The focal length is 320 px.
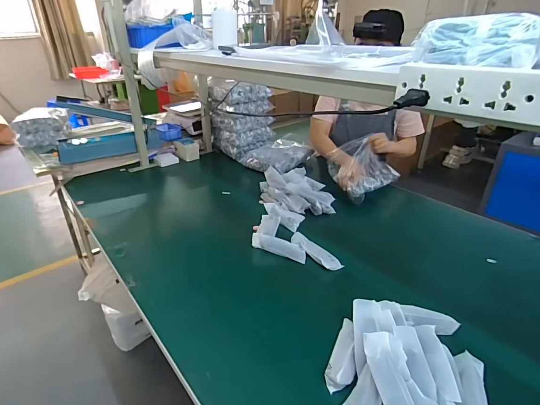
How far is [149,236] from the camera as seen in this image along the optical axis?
1.473 m

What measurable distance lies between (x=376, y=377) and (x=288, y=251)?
1.345ft

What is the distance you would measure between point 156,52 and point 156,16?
263 millimetres

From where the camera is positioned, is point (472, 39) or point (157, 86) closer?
point (472, 39)

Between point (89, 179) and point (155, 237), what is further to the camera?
point (155, 237)

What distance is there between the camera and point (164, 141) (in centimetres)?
153.2

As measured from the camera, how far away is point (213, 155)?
65.17 inches

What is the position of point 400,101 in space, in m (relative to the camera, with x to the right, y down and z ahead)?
(0.160, -0.125, 0.416)

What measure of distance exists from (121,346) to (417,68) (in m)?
1.526

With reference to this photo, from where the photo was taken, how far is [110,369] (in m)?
1.314

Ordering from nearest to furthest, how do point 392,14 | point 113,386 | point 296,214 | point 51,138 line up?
point 296,214 < point 392,14 < point 113,386 < point 51,138

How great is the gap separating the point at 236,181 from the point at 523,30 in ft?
3.968

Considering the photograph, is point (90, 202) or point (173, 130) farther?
point (173, 130)

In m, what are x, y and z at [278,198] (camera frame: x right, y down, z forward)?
(0.025, -0.014, 1.122)

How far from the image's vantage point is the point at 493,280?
92.0 cm

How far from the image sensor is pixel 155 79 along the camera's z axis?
107.2 centimetres

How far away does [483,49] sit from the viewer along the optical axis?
1.416 ft

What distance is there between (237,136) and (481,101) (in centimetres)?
115.6

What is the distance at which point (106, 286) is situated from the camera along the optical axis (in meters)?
1.317

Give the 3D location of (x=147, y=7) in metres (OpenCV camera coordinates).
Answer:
(-0.457, -0.728, 1.177)

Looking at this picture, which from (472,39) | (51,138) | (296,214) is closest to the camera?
(472,39)

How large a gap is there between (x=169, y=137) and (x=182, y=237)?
19.22 inches

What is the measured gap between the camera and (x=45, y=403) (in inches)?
48.08
